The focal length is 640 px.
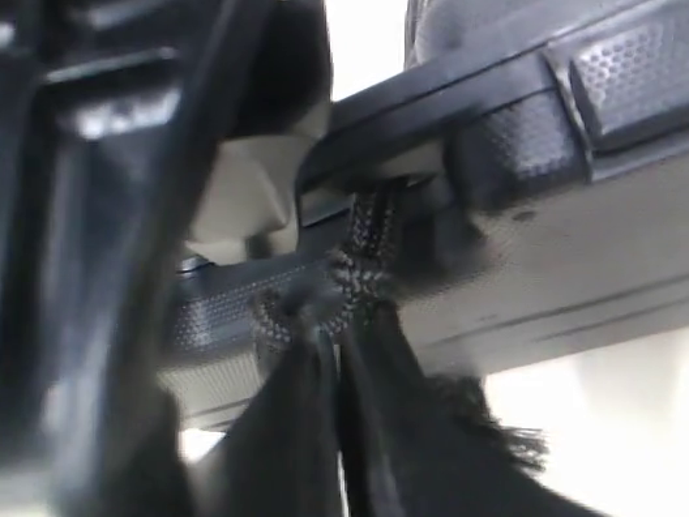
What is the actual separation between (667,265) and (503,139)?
0.097m

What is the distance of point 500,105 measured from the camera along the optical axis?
0.121m

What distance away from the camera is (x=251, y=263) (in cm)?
17.2

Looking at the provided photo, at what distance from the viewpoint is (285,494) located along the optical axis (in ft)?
0.211

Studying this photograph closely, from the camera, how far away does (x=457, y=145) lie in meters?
0.126

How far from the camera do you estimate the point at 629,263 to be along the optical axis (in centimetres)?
17.9

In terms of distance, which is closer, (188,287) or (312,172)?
(312,172)

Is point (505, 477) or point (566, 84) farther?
point (566, 84)

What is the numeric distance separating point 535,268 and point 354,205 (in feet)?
0.186

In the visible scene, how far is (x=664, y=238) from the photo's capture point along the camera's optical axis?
0.162 m

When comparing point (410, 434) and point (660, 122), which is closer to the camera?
point (410, 434)

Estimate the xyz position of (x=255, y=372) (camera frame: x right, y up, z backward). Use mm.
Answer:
(-27, -34, -193)

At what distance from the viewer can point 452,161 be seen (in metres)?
0.128

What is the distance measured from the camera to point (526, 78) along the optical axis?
0.119 metres

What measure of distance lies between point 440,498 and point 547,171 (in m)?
0.073

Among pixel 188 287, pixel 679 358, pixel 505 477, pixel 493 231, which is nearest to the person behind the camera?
pixel 505 477

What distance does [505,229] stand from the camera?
13.4 centimetres

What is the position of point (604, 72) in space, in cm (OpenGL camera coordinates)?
(4.6, 3.3, -11.4)

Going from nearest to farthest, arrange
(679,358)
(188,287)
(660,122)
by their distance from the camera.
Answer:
(660,122)
(188,287)
(679,358)

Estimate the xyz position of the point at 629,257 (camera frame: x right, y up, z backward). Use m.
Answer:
(0.076, 0.000, -0.174)

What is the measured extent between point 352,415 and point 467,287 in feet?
0.292

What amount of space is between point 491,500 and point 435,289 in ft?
0.347
